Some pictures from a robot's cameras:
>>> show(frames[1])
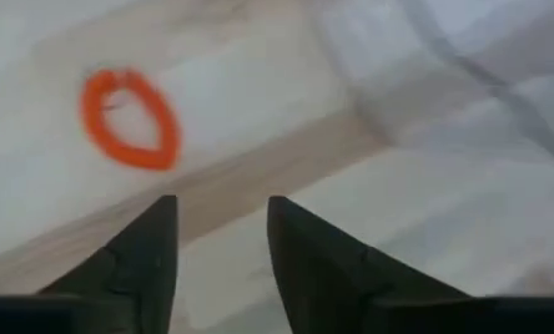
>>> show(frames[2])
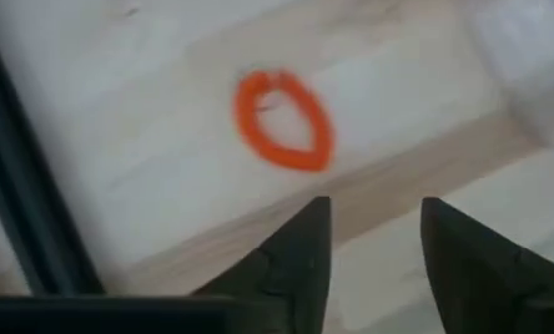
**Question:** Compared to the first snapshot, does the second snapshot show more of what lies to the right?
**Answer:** no

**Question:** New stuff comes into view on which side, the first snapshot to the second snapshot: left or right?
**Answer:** left

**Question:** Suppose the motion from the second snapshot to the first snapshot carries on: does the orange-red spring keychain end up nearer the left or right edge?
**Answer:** left

